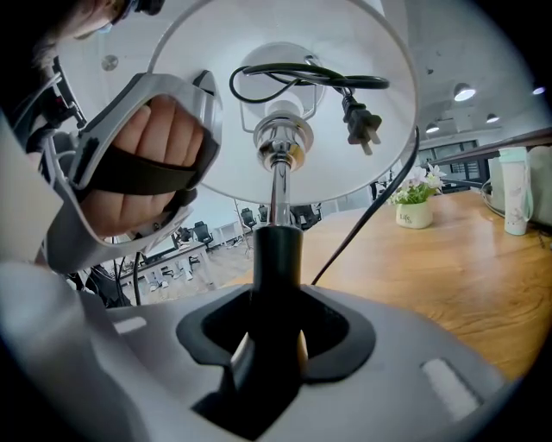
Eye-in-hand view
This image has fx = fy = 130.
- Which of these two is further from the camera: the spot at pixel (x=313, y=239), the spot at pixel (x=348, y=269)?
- The spot at pixel (x=313, y=239).
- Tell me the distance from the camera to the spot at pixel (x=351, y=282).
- 22.4 centimeters.
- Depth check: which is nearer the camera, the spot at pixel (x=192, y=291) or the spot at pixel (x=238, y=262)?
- The spot at pixel (x=192, y=291).
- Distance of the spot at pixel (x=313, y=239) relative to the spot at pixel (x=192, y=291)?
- 222.0 centimeters.
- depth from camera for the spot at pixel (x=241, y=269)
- 223.2 centimeters.
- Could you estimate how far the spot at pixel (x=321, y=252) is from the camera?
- 40.3 centimeters.
